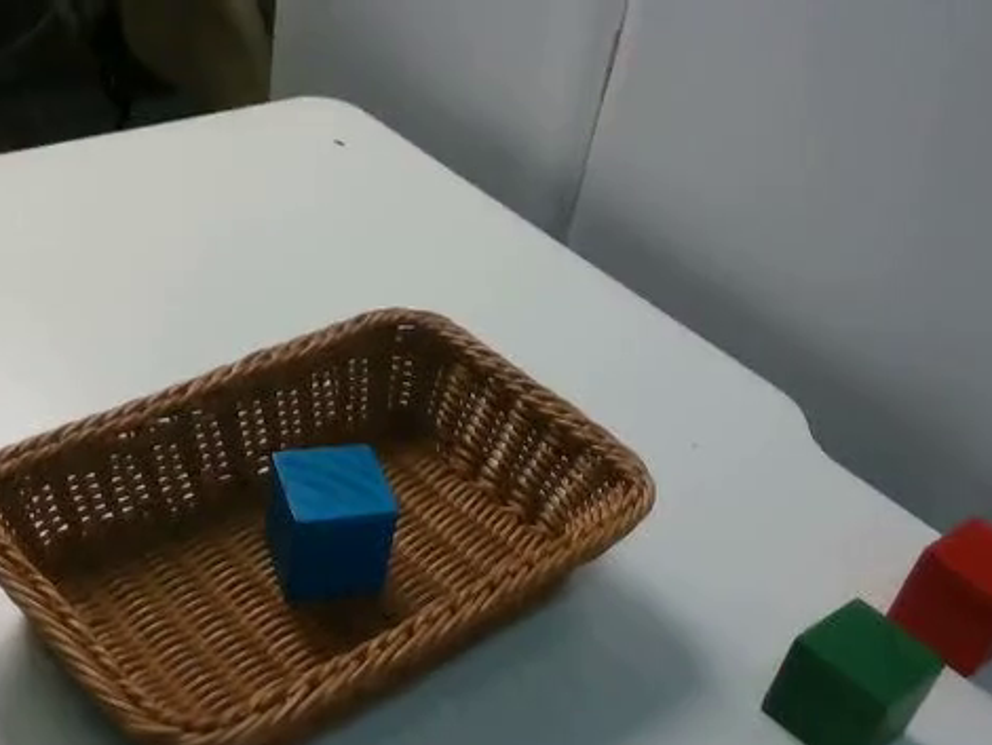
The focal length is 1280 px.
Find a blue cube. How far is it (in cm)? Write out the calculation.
Position in the image: (330, 511)
Edge pixels: (327, 449), (339, 598)
Apparent size = √((339 - 327)² + (598 - 449)²) = 149 px
Actual size ≈ 7.1 cm
Distance from the camera = focal length × actual size / apparent size = 1280 × 7.1 / 149 = 61.0 cm
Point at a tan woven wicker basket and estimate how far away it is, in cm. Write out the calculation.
Position in the image: (115, 522)
Edge pixels: (227, 368), (404, 685)
Apparent size = √((404 - 227)² + (685 - 368)²) = 363 px
Actual size ≈ 18.2 cm
Distance from the camera = focal length × actual size / apparent size = 1280 × 18.2 / 363 = 64.2 cm
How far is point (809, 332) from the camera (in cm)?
84.3
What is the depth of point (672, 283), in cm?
92.5
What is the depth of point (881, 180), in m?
0.769
